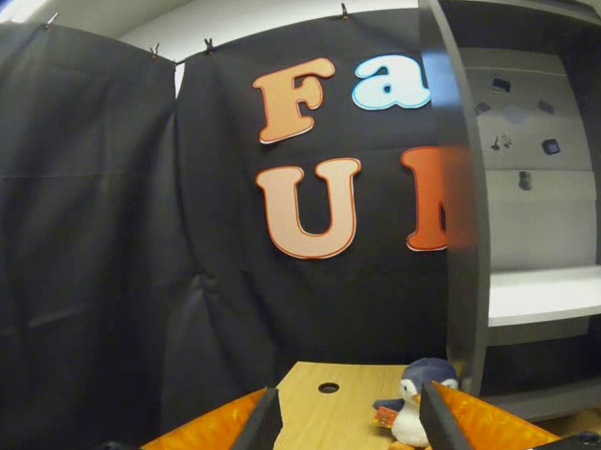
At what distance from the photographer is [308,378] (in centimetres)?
80.0

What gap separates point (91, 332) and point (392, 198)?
3.020ft

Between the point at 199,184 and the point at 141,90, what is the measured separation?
458mm

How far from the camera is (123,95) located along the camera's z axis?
808 millimetres

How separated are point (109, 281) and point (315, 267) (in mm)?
605

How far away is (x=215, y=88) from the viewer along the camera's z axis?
3.324ft

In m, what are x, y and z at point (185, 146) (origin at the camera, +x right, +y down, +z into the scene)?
(-0.406, -0.315, 0.999)

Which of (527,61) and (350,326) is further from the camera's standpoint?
(350,326)

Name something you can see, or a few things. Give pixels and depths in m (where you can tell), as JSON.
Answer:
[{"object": "plush penguin", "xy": [413, 408]}, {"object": "cabinet", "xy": [546, 219], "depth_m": 0.504}, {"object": "white shelf", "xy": [574, 292], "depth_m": 0.325}]

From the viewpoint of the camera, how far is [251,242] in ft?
3.286

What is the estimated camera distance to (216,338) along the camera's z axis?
957 mm

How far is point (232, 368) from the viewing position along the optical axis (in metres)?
0.970

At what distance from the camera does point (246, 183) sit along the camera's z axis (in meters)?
0.993

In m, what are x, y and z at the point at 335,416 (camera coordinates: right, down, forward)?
(0.062, 0.498, 0.587)

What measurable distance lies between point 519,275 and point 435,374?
0.925ft

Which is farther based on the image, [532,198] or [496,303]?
[532,198]

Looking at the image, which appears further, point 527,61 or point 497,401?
point 527,61

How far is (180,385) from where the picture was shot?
32.54 inches
